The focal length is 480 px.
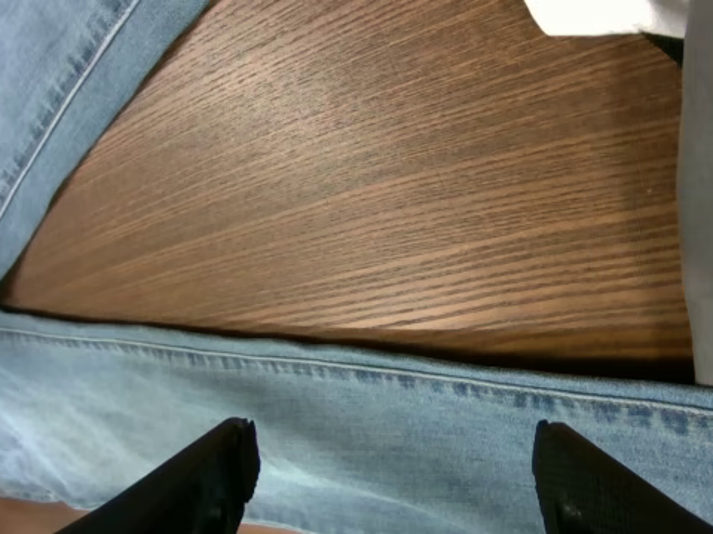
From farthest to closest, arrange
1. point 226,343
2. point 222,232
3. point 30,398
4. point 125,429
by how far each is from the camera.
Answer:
point 30,398 → point 125,429 → point 226,343 → point 222,232

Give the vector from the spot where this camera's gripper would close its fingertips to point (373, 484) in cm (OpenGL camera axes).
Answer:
(0.3, -9.0, -18.0)

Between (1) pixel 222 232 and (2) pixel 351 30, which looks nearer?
(2) pixel 351 30

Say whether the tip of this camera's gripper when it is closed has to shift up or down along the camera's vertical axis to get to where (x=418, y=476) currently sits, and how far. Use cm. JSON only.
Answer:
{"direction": "down", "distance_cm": 7.9}

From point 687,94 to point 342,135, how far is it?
11.9cm

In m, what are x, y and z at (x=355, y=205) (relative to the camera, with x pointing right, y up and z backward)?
(0.000, 0.026, -0.204)

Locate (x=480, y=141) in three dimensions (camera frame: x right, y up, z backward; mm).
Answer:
(44, 45, -169)

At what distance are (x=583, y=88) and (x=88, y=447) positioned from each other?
0.479 metres

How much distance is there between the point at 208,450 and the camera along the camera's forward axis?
0.260 ft

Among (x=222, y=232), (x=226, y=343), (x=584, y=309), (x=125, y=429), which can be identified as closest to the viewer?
(x=584, y=309)

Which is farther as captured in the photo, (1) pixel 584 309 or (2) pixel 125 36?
(2) pixel 125 36

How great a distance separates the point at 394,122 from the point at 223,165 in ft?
0.291

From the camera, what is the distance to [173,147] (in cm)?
23.6

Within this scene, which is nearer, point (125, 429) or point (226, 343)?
point (226, 343)

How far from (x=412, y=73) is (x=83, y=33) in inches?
6.33

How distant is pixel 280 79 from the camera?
0.194 metres

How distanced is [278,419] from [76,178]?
7.05 inches

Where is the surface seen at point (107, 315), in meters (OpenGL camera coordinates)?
(-0.163, -0.032, -0.331)

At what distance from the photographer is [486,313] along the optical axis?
0.199 metres

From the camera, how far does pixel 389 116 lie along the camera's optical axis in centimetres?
18.0

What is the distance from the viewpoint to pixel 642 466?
0.182 m

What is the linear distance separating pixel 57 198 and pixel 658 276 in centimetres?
31.5

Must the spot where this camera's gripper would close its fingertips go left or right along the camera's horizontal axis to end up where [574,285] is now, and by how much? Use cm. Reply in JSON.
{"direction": "right", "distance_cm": 7.5}

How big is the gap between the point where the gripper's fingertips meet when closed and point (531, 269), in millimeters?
111

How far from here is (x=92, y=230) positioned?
0.295 metres

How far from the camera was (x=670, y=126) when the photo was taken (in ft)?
0.458

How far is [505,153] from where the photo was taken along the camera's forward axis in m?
0.166
